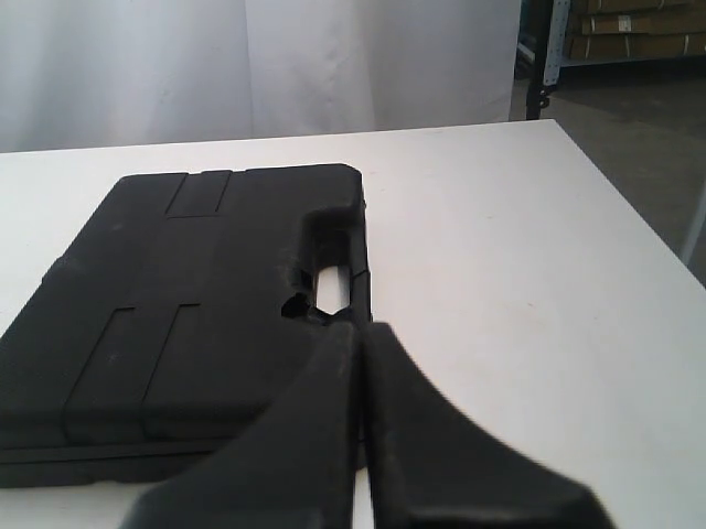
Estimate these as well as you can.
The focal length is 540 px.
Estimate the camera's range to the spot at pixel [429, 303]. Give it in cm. 40.3 centimeters
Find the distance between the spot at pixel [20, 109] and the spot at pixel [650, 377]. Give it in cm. 87.0 centimeters
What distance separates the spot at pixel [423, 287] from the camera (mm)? 419 millimeters
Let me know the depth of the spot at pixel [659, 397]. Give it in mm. 325 millimeters
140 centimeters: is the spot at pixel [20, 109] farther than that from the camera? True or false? false
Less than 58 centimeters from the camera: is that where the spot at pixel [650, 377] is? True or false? true
